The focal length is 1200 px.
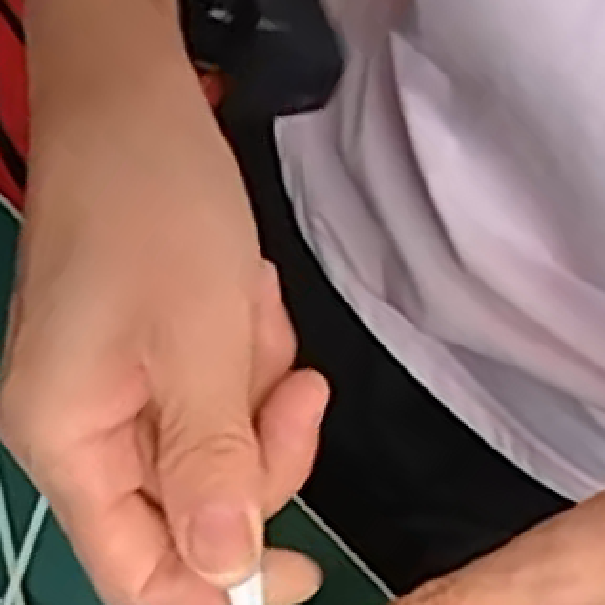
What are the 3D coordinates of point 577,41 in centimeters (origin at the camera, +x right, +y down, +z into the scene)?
(6.3, -5.9, 28.7)

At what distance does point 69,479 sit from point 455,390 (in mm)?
270

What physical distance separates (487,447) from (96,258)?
276 millimetres

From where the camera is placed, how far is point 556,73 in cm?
29.6

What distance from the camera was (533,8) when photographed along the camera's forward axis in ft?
0.96

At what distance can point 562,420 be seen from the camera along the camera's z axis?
0.44 m

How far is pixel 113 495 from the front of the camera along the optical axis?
9.74 inches

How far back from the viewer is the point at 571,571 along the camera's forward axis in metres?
0.24

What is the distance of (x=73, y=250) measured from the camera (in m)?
0.24

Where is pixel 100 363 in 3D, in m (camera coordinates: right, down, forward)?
(-0.041, 0.012, 0.241)

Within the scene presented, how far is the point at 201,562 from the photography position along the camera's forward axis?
0.25 metres

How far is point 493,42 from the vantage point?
30.7 cm

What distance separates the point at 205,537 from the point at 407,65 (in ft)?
0.60

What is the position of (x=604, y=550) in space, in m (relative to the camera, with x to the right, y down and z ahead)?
(0.060, 0.050, 0.236)

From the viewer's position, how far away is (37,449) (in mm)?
242
